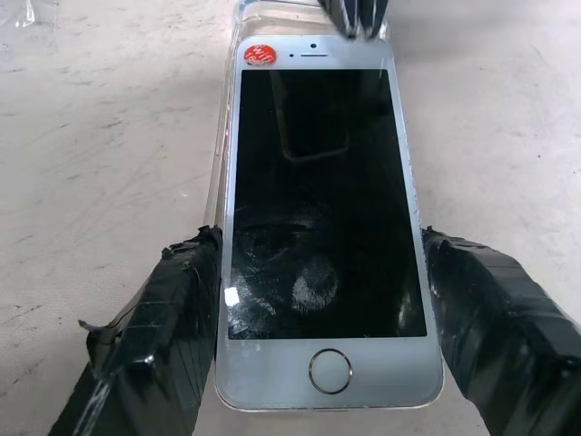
dist point (305,50) to point (383,330)?
Options: 0.096 metres | 0.056 metres | 0.165 metres
Answer: 0.096 metres
How far are point (401,242) and point (397,198) from each other? [m]
Answer: 0.013 metres
Now find how far point (553,192) is from point (309,31).
Options: 0.112 metres | 0.200 metres
Answer: 0.112 metres
